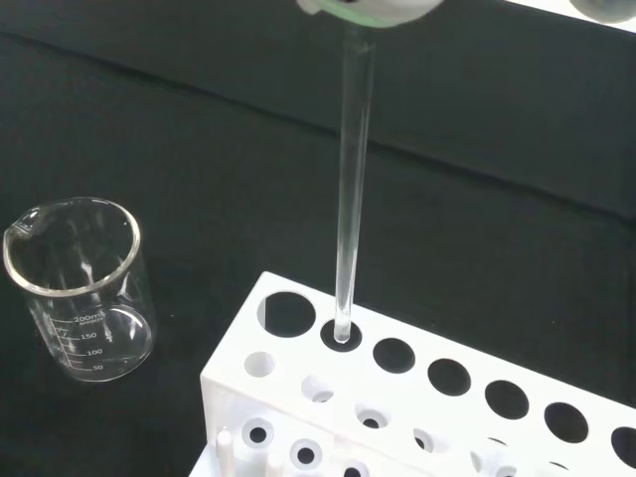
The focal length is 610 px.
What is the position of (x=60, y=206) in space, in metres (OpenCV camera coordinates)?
(-0.149, -0.019, 0.351)

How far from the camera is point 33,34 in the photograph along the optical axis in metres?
0.63

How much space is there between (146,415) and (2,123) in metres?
0.32

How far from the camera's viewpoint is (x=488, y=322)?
43.8 cm

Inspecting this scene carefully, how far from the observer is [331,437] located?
0.928 ft

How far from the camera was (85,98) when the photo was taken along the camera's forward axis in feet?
1.87

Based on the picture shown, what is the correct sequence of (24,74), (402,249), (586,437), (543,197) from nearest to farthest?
1. (586,437)
2. (402,249)
3. (543,197)
4. (24,74)

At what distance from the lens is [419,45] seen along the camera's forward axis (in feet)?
2.24

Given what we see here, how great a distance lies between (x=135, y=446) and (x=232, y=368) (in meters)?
0.11

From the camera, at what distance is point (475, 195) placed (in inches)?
20.70

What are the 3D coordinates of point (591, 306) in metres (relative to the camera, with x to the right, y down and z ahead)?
(0.201, 0.050, 0.455)

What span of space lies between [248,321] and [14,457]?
0.543 feet

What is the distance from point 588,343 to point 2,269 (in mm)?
418

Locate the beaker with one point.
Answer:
[82, 290]

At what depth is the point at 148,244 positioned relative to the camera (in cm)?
46.1

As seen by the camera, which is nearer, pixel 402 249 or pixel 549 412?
pixel 549 412

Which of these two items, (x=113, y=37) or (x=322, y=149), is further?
(x=113, y=37)

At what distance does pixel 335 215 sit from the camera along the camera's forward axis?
497mm
